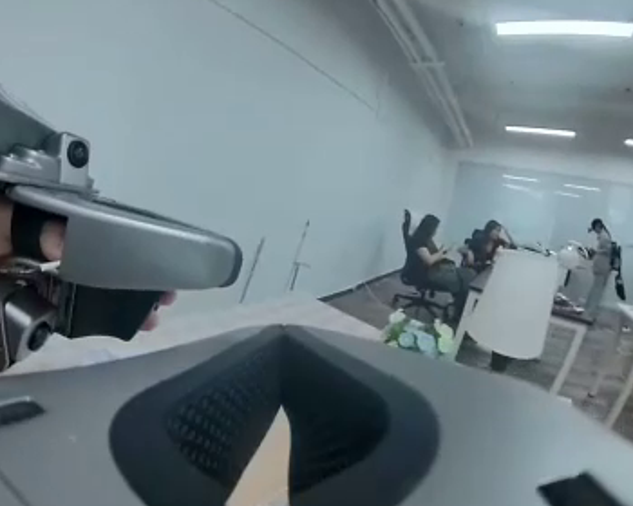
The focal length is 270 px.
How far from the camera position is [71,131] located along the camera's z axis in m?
0.83

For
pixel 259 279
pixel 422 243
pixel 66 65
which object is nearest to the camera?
pixel 66 65

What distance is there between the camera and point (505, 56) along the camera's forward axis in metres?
2.43

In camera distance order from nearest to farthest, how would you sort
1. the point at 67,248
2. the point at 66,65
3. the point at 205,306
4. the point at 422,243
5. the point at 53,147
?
the point at 67,248, the point at 53,147, the point at 66,65, the point at 205,306, the point at 422,243

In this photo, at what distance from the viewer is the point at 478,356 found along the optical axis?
235.4cm

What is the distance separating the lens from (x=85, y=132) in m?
0.88

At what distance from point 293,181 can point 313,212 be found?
377mm

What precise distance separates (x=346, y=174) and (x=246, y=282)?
131.8 cm

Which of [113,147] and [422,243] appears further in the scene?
[422,243]

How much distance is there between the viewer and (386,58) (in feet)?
7.91

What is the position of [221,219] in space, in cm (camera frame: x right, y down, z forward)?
(-57.9, -19.1, 159.7)

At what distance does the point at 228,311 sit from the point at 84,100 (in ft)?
3.61

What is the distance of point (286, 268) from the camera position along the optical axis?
2196 millimetres

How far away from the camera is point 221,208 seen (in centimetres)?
157.0

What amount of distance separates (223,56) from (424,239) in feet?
8.31

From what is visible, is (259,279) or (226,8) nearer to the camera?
(226,8)

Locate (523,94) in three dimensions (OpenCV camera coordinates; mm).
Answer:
(3204, -2146, 3141)

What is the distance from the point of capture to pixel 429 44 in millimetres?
1942

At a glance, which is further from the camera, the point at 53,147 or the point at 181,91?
the point at 181,91

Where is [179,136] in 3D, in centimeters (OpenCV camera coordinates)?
(-71.5, -58.6, 121.9)

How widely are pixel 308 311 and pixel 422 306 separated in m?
2.45

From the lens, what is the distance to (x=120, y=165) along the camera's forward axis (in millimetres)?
1049

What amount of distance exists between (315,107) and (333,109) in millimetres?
233
